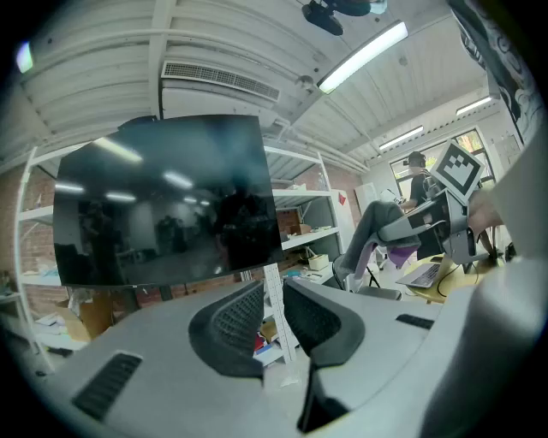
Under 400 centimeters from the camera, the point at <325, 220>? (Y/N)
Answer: Y.
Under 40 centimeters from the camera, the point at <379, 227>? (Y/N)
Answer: Y.
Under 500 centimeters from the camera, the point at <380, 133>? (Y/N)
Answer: Y.
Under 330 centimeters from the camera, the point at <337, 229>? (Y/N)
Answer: Y.
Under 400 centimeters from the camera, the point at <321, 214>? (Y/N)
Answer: Y.
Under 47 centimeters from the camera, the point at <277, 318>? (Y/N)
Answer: N.
